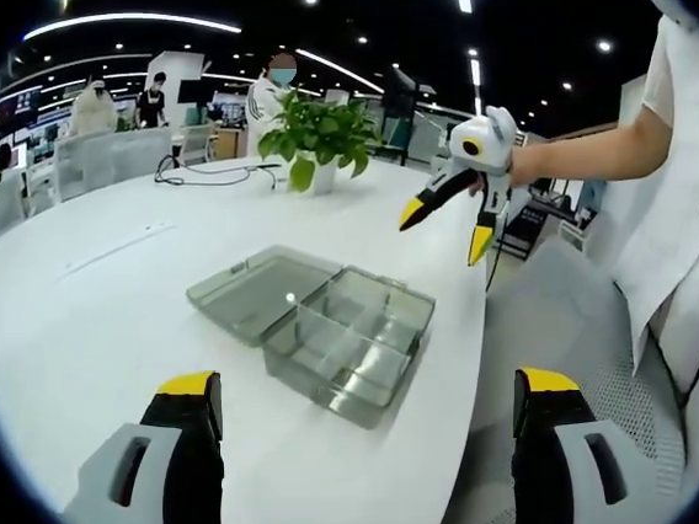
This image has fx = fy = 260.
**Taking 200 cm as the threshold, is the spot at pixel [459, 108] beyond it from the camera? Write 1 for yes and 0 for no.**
1

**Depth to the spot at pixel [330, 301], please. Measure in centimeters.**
It's 29.3 cm away.

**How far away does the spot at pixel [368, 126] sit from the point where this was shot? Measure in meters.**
Somewhere near 0.658 m.

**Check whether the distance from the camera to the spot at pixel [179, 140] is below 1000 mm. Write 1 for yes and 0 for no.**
0

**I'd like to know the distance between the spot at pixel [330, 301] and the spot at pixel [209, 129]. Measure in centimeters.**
roughly 293.9 cm

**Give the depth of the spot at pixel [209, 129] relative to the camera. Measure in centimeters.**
Somewhere near 229.8 cm.

